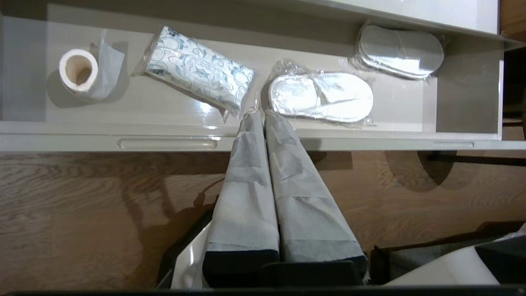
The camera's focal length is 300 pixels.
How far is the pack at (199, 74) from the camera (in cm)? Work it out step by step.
Physical span ≈ 20.3 cm
Edge pixels: (146, 48), (244, 96)
Span in the image = √((244 - 146)² + (96 - 48)²) = 109 px
Distance = focal length · physical span / span in the image = 300 · 20.3 / 109 = 55.9 cm
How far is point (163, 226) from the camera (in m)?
0.970
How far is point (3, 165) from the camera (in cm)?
82.2
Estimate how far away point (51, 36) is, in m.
0.515
